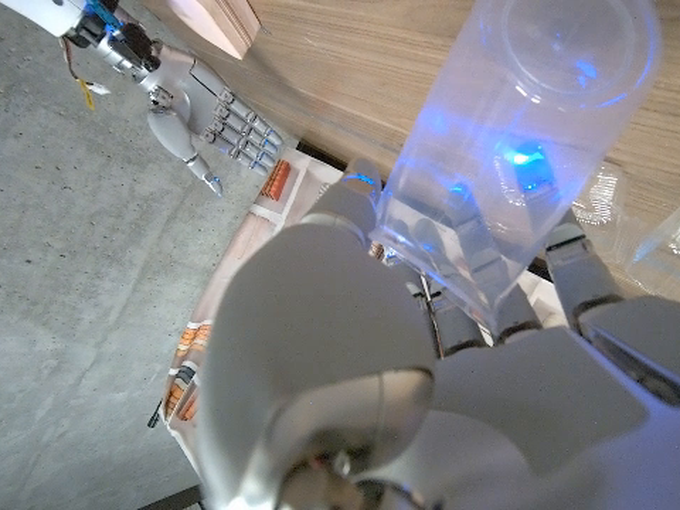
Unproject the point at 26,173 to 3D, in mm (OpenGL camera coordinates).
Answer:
(-642, 153, -762)

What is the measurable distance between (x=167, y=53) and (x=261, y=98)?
15.51 inches

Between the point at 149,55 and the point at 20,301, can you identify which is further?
the point at 20,301

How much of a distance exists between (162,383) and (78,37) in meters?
1.101

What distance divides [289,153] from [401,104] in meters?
0.630

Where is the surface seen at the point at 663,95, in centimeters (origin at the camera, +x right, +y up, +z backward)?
(18.2, 8.3, -15.7)

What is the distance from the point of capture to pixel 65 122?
766 millimetres

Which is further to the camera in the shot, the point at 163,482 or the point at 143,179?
the point at 163,482

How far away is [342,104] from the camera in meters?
0.508

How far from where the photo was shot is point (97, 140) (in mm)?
812

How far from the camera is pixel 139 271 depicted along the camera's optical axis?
39.51 inches

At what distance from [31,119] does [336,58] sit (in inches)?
27.41

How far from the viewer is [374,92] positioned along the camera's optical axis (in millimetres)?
394

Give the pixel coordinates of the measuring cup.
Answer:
(523, 156)

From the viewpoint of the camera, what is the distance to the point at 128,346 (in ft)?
3.540

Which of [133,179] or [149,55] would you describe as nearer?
[149,55]

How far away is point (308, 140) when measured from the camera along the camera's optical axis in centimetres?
95.7

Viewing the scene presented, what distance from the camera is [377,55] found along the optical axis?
0.320 meters
